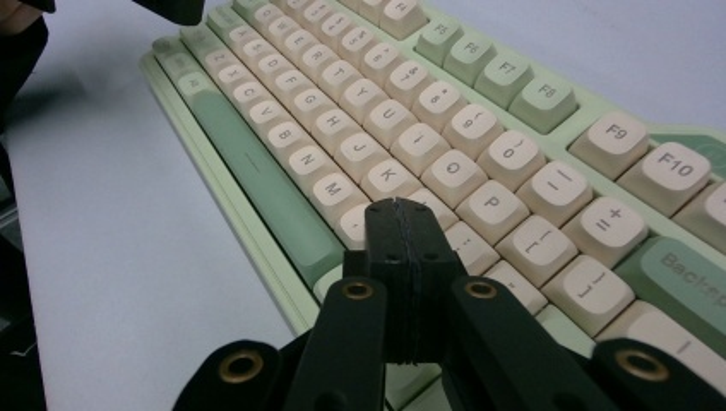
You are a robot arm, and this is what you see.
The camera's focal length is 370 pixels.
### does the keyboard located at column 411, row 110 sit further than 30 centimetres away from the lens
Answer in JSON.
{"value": false}

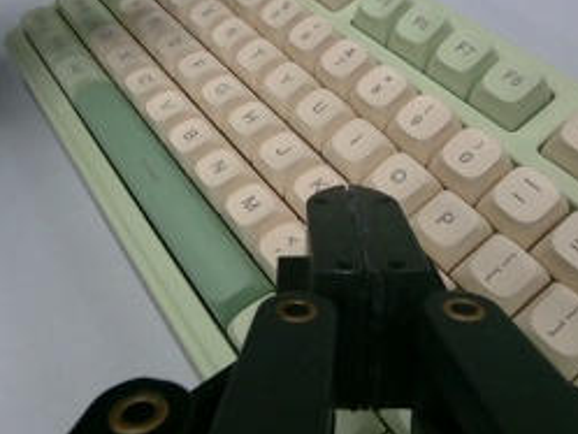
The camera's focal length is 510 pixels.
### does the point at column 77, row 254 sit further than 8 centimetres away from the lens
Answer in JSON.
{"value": true}

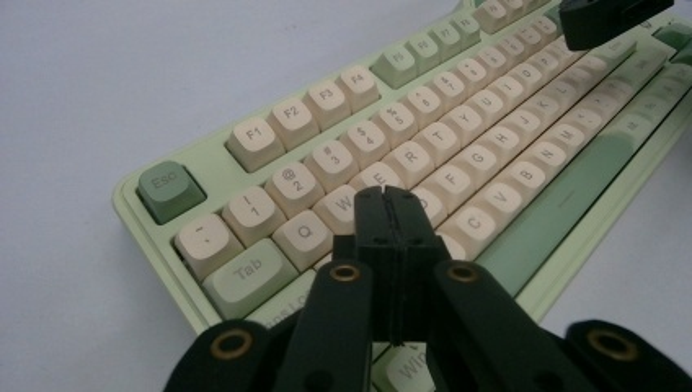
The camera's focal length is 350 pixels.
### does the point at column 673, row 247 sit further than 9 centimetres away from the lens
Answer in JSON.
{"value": true}

